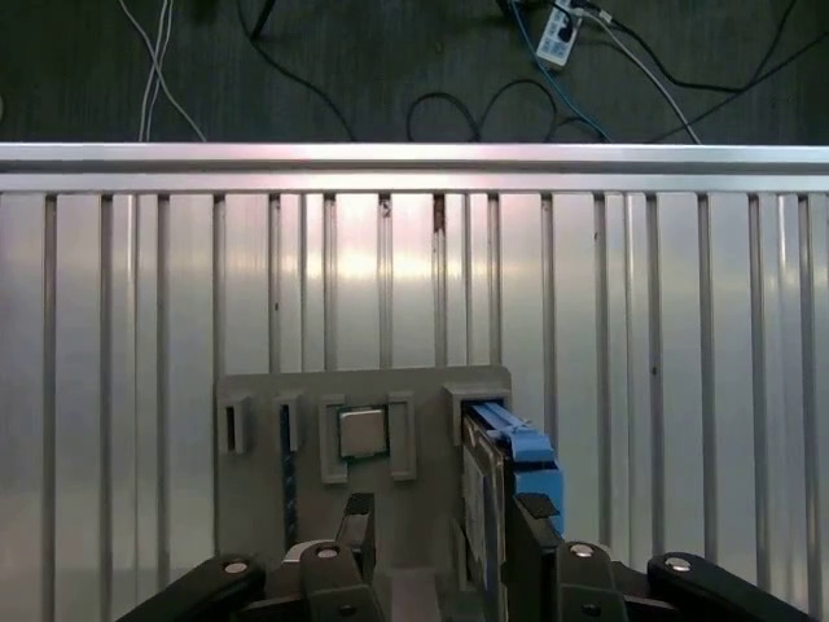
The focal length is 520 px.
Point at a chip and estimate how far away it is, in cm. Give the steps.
Pixel: (364, 436)
Opposite edges: (363, 410), (363, 458)
Span in pixels = 458 - 410 = 48 px
Actual span: about 3.3 cm
Depth = focal length * actual span / span in pixels = 520 * 3.3 / 48 = 35.8 cm
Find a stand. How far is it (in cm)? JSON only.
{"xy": [259, 394], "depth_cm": 35.8}
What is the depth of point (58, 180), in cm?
36.4
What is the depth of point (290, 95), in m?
1.215
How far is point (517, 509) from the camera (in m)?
0.141
